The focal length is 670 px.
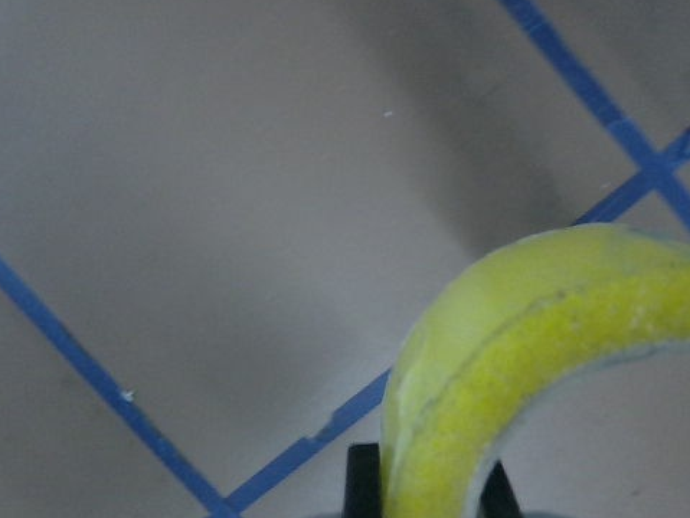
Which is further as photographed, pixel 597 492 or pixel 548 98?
pixel 597 492

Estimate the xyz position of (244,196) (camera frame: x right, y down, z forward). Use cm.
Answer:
(-4.3, -2.7, 28.5)

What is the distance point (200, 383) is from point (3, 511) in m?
0.116

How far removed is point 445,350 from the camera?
0.453 feet

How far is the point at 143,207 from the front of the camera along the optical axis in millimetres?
289

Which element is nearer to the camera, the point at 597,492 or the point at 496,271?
the point at 496,271

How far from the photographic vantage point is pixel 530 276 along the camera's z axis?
0.136 m

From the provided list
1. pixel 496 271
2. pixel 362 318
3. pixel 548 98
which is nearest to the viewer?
pixel 496 271

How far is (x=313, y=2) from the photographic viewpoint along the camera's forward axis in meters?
0.268

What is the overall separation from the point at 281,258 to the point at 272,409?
6.9 centimetres

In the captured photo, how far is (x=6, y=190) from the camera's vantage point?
292 millimetres

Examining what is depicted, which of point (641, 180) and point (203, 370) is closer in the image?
point (641, 180)

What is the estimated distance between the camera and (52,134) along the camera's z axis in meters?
0.286

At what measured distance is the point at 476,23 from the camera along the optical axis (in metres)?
0.265

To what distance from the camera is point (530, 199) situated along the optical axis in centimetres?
27.6

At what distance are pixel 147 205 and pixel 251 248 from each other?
4.8 centimetres

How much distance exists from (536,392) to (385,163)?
16.9 cm

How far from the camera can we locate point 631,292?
0.118 m

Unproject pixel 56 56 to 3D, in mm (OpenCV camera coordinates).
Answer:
(-119, -84, 279)

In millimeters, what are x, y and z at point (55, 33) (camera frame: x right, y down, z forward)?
(-119, -93, 278)

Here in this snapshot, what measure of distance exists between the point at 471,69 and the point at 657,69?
75mm

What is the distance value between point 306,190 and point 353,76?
0.051 meters

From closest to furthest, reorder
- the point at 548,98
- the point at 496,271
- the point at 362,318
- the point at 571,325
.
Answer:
the point at 571,325
the point at 496,271
the point at 548,98
the point at 362,318
